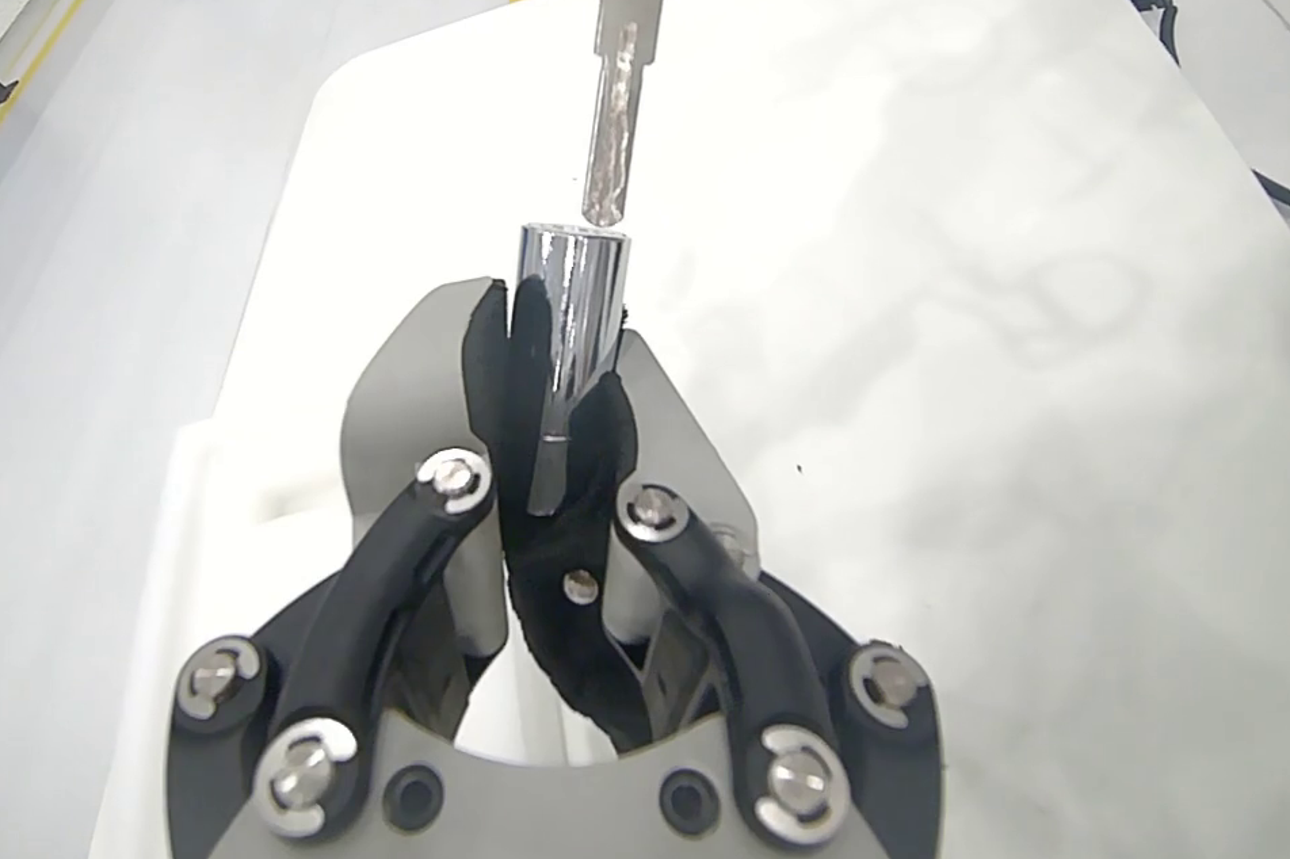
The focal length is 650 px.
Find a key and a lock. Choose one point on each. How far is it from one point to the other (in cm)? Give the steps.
Key: at (621, 64), depth ~ 10.6 cm
Lock: at (573, 282), depth ~ 10.6 cm
Difference in the image plane ~ 3.7 cm
Depth difference = 10.6 - 10.6 = 0.0 cm
Straight-line distance = sqrt(difference in the image plane**2 + depth difference**2) = sqrt(3.7**2 + 0.0**2) = 3.7 cm
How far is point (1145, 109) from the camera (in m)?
0.322
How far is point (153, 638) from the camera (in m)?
0.322
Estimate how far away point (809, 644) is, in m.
0.080
